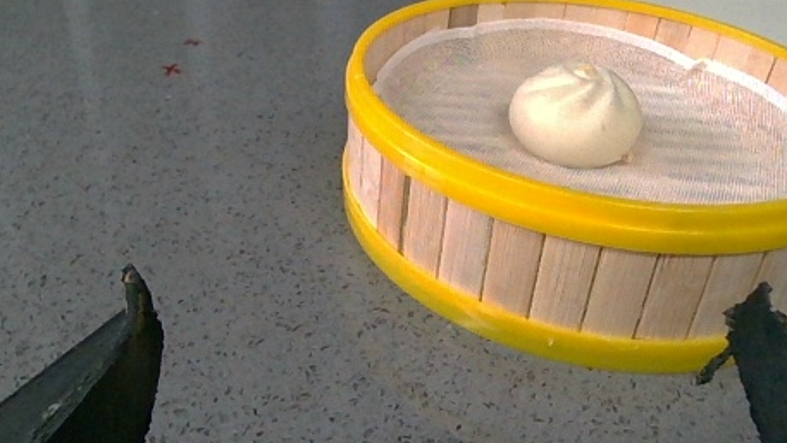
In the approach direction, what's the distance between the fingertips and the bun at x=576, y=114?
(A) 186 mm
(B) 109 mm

A

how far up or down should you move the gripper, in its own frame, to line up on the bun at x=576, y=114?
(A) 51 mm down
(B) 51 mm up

A

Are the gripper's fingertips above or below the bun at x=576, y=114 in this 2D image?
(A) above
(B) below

B

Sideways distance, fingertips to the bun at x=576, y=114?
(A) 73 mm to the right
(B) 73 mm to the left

A

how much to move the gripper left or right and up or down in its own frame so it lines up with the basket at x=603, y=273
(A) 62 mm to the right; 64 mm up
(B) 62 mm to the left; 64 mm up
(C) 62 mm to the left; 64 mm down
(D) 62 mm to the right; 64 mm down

D

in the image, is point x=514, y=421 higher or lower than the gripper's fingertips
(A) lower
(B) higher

A

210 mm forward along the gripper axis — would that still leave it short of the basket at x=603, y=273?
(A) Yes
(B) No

B

